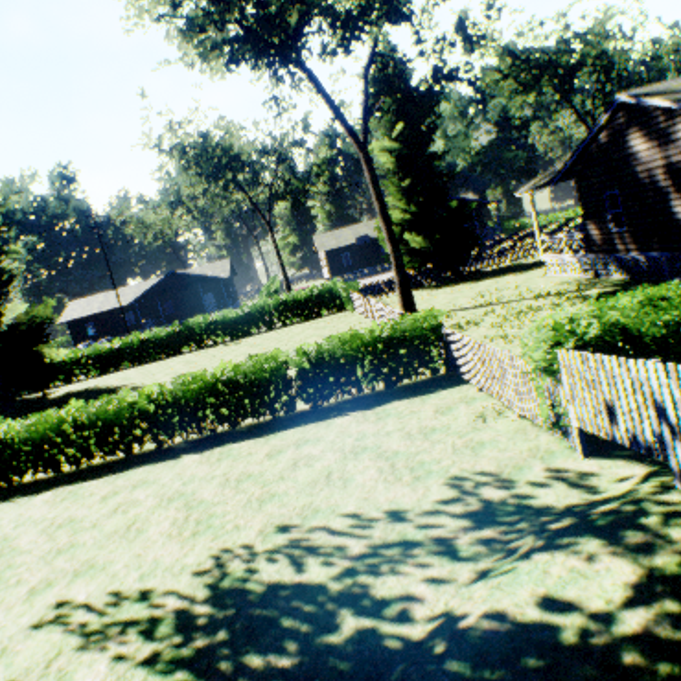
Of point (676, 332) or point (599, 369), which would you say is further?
point (676, 332)

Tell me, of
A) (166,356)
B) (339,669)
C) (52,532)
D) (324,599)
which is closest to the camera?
(339,669)

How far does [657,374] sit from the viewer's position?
23.0ft

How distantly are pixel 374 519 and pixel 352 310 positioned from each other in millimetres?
29967

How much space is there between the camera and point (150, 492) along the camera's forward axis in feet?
42.1

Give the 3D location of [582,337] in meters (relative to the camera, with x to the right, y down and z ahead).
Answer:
(3.63, -0.03, 9.50)

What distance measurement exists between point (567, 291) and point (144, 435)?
1799 cm

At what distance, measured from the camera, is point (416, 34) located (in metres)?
28.9

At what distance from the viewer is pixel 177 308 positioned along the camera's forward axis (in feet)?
229

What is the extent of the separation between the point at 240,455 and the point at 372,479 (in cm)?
442

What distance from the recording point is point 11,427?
15598 millimetres

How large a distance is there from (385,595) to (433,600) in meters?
0.61

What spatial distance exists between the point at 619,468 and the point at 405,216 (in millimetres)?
32438

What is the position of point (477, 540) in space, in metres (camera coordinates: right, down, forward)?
(1.75, 2.63, 7.96)

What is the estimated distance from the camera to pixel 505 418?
12.3m

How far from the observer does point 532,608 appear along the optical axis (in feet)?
19.1

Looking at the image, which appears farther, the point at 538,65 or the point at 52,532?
the point at 538,65

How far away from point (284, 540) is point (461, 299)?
958 inches

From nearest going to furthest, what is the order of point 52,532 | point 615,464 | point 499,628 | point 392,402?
point 499,628, point 615,464, point 52,532, point 392,402

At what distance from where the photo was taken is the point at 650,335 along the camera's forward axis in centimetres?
948

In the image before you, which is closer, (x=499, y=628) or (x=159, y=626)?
(x=499, y=628)

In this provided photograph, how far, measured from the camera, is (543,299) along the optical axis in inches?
995

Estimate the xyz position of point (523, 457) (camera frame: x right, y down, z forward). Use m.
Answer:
(3.00, 1.97, 10.26)
